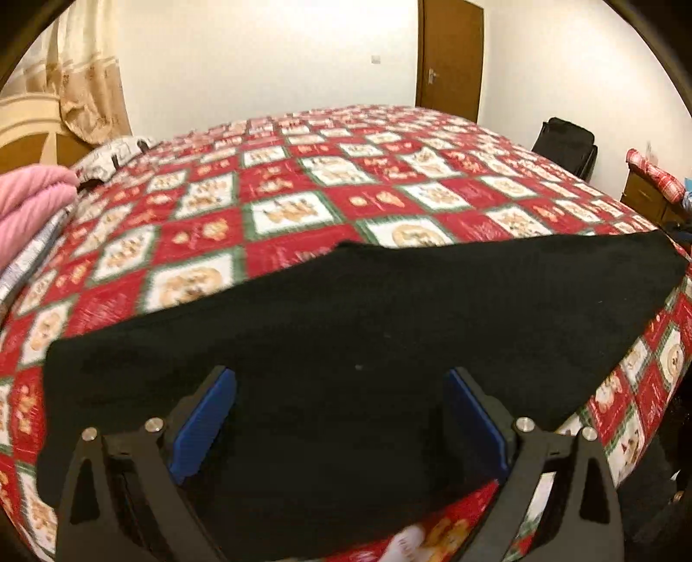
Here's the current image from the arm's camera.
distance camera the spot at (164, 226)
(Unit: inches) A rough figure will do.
10
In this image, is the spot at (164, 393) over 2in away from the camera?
yep
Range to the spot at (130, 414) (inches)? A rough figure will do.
4
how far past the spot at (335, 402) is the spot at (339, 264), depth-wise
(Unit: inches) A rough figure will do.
2
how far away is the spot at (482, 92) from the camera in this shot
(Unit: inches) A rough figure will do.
80
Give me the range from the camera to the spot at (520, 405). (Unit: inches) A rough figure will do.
4
